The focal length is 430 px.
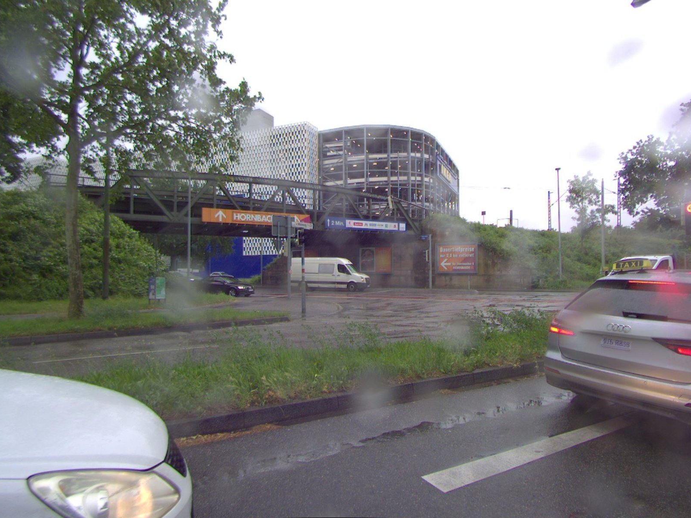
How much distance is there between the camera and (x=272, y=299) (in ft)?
65.5

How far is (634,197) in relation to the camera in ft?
179

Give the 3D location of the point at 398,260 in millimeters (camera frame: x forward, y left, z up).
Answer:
(43146, -5409, -186)

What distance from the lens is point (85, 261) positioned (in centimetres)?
2156

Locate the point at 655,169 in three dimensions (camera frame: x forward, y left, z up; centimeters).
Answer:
(5523, -3961, 1098)

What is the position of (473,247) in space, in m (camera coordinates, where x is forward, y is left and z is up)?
(40.02, -11.94, 1.01)

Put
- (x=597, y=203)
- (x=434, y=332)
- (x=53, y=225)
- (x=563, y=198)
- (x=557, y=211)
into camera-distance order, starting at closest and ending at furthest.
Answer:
(x=434, y=332) → (x=53, y=225) → (x=557, y=211) → (x=597, y=203) → (x=563, y=198)

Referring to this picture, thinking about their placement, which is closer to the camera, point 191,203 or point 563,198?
point 191,203

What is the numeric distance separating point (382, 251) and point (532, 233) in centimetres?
1831

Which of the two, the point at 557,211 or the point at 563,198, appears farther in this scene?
the point at 563,198

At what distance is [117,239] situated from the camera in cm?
2376

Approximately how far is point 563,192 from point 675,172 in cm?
1884

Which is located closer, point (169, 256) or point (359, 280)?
point (359, 280)

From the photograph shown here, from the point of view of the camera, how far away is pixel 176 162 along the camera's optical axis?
668 inches

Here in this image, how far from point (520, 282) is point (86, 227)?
111 feet

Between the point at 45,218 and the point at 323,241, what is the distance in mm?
27348

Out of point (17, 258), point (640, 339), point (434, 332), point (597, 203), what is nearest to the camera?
point (640, 339)

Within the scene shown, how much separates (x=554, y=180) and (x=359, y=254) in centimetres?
1937

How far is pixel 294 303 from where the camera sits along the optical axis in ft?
61.4

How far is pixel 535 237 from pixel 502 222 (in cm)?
385

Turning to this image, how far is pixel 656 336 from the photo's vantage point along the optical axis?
3.59 m

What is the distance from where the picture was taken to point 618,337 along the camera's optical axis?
150 inches

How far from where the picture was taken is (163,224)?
113ft
